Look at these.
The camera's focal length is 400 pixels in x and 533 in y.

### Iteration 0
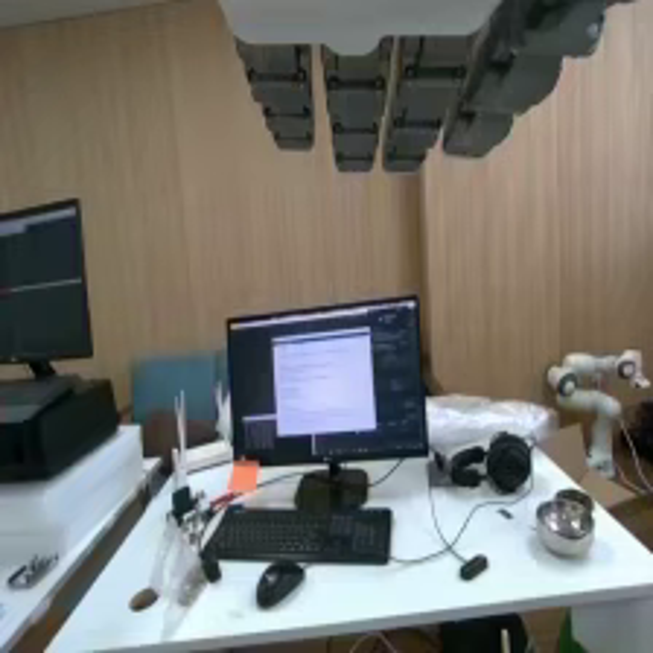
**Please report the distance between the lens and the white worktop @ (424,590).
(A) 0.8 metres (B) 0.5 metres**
(A) 0.8 metres

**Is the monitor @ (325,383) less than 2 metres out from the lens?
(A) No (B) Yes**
(B) Yes

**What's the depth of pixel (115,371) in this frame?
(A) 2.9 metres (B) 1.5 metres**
(A) 2.9 metres


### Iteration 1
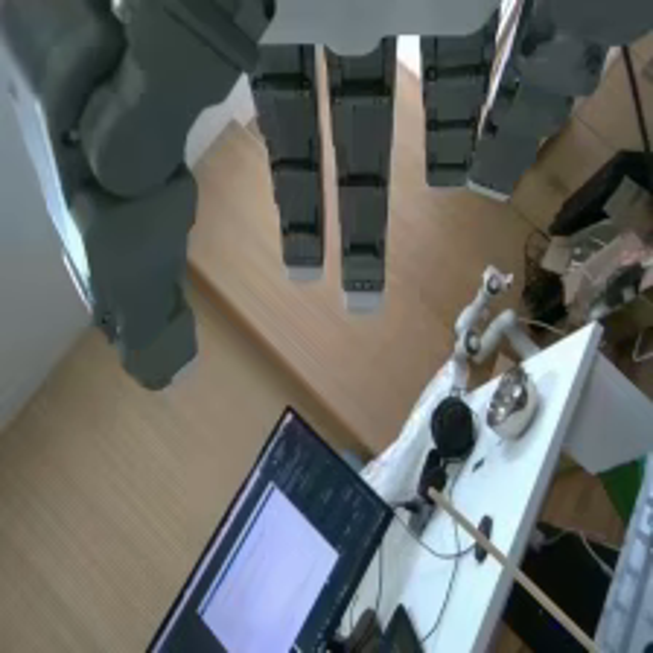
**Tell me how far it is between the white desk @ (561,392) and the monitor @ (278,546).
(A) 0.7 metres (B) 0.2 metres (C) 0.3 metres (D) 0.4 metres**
(A) 0.7 metres

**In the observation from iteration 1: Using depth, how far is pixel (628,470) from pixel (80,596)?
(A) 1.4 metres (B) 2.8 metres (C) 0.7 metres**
(B) 2.8 metres

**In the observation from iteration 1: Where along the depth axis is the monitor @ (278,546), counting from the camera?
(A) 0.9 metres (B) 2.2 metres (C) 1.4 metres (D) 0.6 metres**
(A) 0.9 metres

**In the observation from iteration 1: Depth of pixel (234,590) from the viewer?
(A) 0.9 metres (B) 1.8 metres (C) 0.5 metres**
(A) 0.9 metres

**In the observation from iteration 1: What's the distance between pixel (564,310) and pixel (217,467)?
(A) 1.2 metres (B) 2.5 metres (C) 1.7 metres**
(B) 2.5 metres

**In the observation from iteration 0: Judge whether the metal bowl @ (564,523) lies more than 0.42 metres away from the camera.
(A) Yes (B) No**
(A) Yes

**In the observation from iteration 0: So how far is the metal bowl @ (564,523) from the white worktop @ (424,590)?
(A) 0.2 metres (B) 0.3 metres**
(B) 0.3 metres

